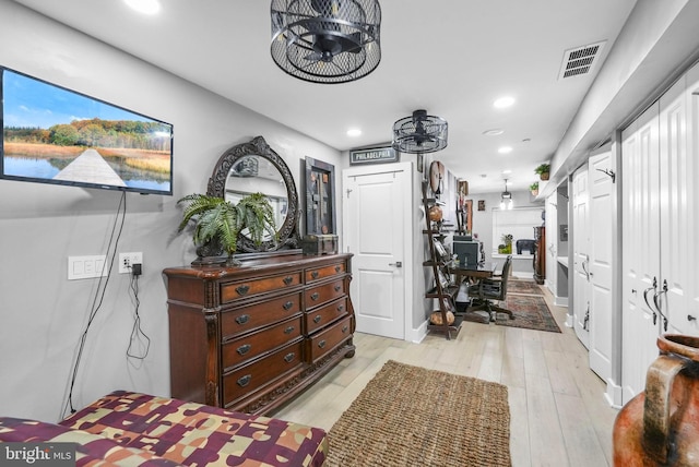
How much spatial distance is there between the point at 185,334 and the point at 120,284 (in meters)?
0.49

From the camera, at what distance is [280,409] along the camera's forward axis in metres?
2.26

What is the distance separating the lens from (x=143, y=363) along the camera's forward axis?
191 centimetres

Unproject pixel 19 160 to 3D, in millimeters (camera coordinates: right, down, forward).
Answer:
(-1505, -331, 1356)

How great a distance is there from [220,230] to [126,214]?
537 millimetres

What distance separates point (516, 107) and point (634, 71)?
1.24 m

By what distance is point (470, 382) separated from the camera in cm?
261

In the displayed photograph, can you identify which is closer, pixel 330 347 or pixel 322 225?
pixel 330 347

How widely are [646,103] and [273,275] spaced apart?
268cm

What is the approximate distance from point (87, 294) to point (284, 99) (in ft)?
6.31

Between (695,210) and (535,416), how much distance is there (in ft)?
5.37

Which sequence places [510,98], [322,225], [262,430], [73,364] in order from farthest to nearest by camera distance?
[322,225] → [510,98] → [73,364] → [262,430]

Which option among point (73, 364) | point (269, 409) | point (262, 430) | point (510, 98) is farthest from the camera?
point (510, 98)

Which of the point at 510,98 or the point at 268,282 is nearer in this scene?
the point at 268,282

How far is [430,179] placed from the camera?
3879mm

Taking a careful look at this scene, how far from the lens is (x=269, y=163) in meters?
2.85

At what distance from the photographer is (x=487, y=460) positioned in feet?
5.59

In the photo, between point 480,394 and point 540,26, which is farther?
point 480,394

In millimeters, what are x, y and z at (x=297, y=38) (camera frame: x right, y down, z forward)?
(-195, -734, 1120)

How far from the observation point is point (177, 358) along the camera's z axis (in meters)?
2.00

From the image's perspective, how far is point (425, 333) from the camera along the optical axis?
3.81m

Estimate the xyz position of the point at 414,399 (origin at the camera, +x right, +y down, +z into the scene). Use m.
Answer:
(0.51, 1.31, 2.35)

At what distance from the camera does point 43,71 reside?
1.51m
